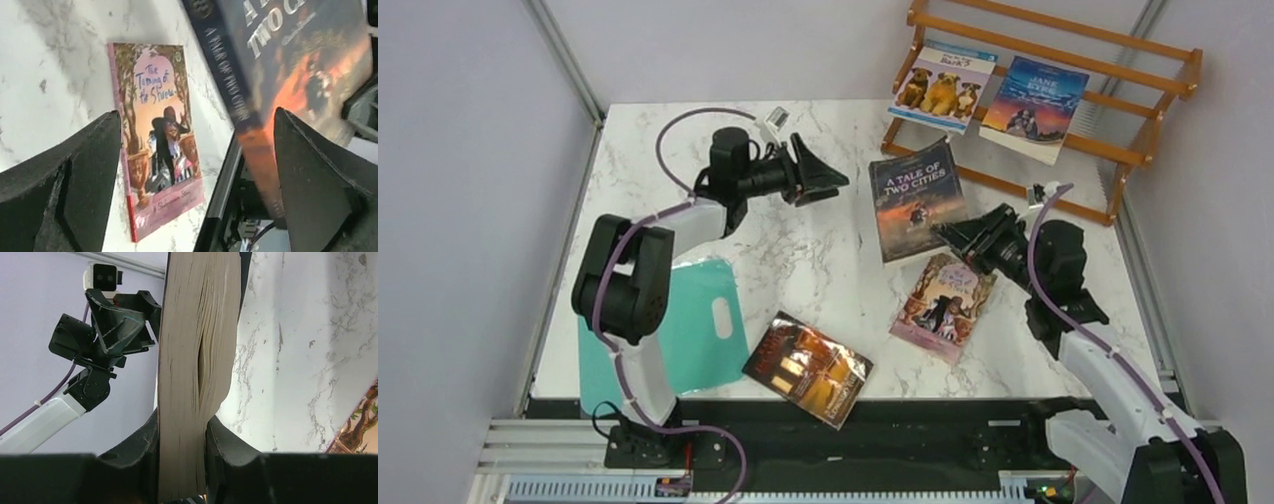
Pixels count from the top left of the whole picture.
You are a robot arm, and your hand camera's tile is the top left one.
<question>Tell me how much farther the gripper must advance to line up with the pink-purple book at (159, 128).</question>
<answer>about 14.3 centimeters</answer>
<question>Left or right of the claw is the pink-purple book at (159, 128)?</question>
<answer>left</answer>
